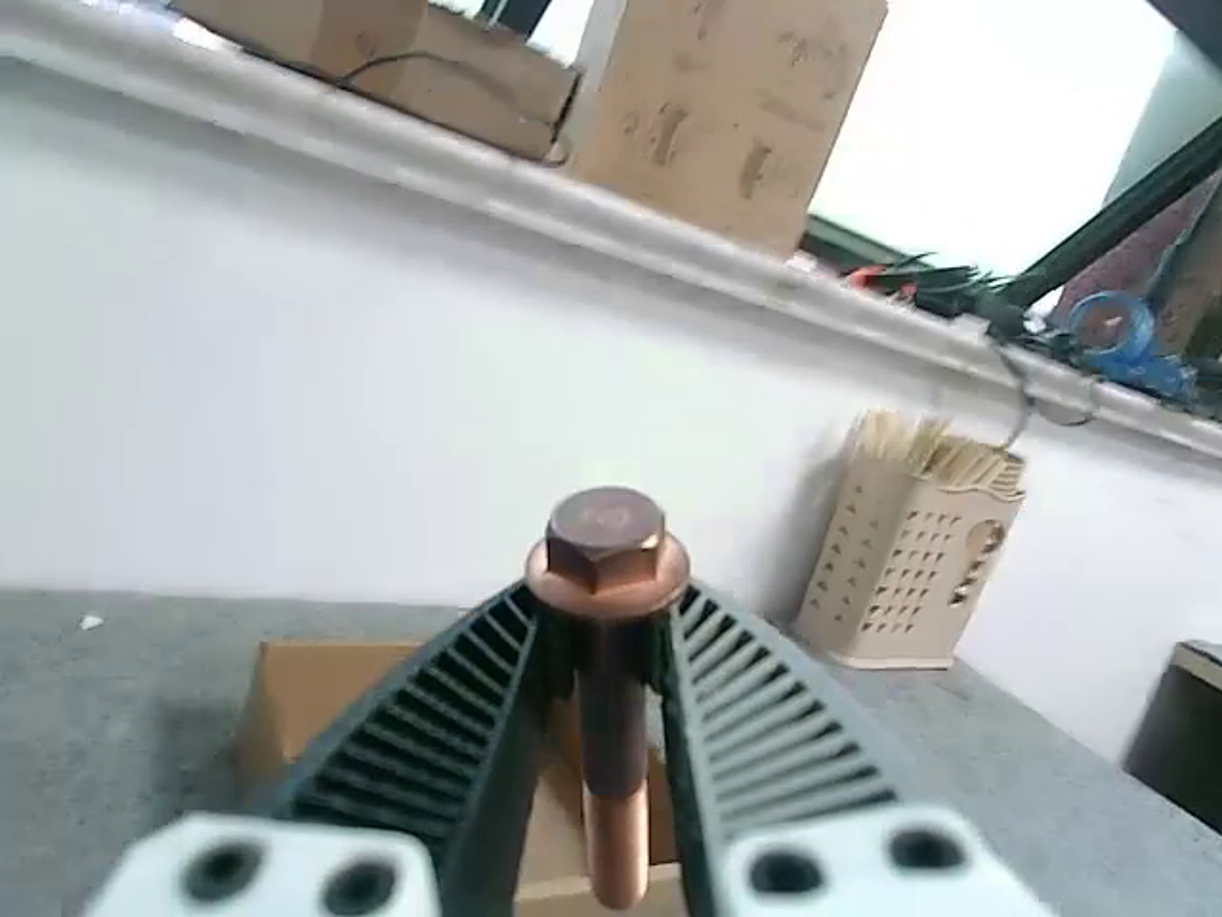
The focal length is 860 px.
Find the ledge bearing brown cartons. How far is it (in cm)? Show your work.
Location: (726, 106)
Opposite edges: (585, 35), (837, 131)
Size in the image = √((837 − 585)² + (131 − 35)²) = 270 px
Real size ≈ 15.3 cm
Distance from the camera = focal length × real size ÷ size in the image = 860 × 15.3 ÷ 270 = 48.7 cm
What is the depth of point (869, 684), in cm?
68.9
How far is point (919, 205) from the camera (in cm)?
149.4
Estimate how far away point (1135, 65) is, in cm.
163.5
